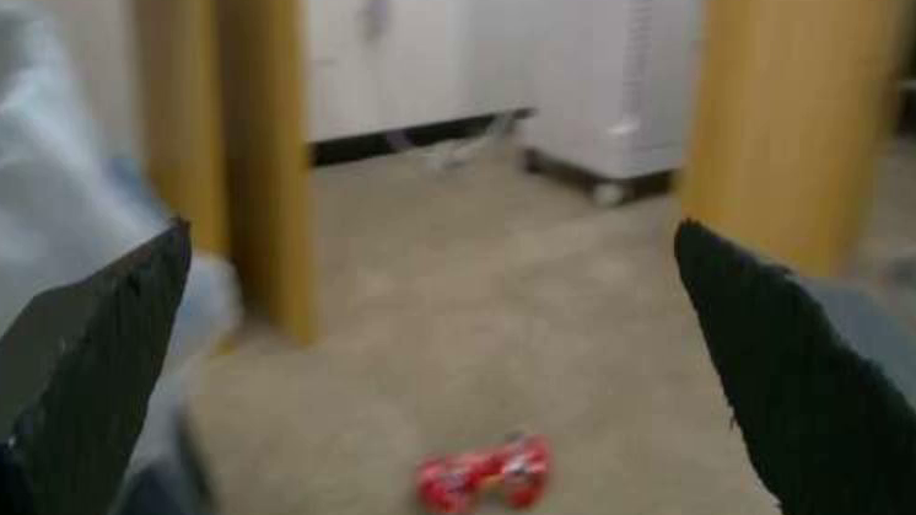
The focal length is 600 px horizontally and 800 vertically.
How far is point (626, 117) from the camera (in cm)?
131.5
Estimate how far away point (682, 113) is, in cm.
141.2
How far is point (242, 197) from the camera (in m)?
0.870
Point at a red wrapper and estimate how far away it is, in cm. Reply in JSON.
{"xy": [483, 473], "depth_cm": 59.1}
